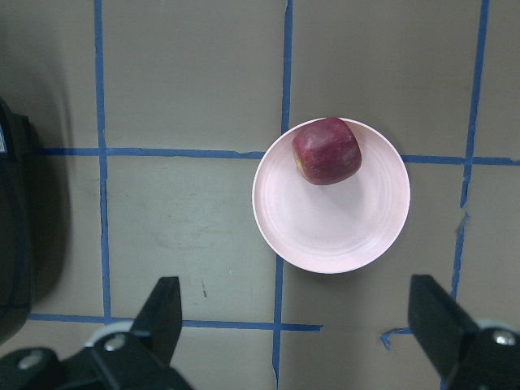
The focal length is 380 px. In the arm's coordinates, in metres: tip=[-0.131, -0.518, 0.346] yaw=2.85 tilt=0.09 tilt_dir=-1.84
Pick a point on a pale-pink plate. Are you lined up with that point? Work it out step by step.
Pale-pink plate: pixel (329, 229)
Where the gripper would land: (282, 193)
Error right in the image ≈ 0.062 m
Error up in the image ≈ -0.049 m
Image right, in the arm's axes = (cos(yaw), sin(yaw)) = (cos(2.85), sin(2.85)) = (-0.958, 0.287)
Image up, in the arm's axes = (-sin(yaw), cos(yaw)) = (-0.287, -0.958)
Move = error right * image right + error up * image up = 0.062 * (-0.958, 0.287) + (-0.049) * (-0.287, -0.958) = (-0.045, 0.065) m
Goal = tip + move = (-0.131, -0.518) + (-0.045, 0.065) = (-0.176, -0.453) m
Distance to move = sqrt((-0.045)^2 + 0.065^2) = 0.079 m
Lined up (within 0.02 m)? 0.079 >= 0.02, so no
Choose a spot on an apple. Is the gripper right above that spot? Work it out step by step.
Apple: pixel (326, 148)
Where the gripper would land: (282, 193)
Error right in the image ≈ 0.048 m
Error up in the image ≈ 0.058 m
Image right, in the arm's axes = (cos(yaw), sin(yaw)) = (cos(2.85), sin(2.85)) = (-0.958, 0.287)
Image up, in the arm's axes = (-sin(yaw), cos(yaw)) = (-0.287, -0.958)
Move = error right * image right + error up * image up = 0.048 * (-0.958, 0.287) + 0.058 * (-0.287, -0.958) = (-0.063, -0.042) m
Goal = tip + move = (-0.131, -0.518) + (-0.063, -0.042) = (-0.194, -0.560) m
Distance to move = sqrt((-0.063)^2 + (-0.042)^2) = 0.076 m
Lined up (within 0.02 m)? 0.076 >= 0.02, so no
